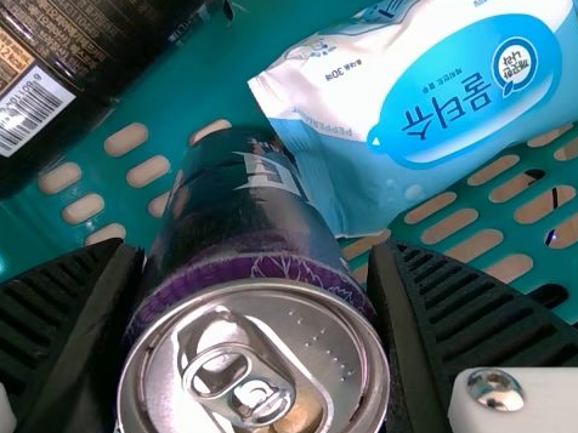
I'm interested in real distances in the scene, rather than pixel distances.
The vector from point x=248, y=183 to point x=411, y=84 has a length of 82 millimeters.
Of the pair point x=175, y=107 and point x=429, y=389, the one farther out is point x=175, y=107.
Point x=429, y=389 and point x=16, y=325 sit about 75 millimeters from each other.
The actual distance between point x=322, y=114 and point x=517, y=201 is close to 87 millimeters.
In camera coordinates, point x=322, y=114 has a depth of 184 millimeters.
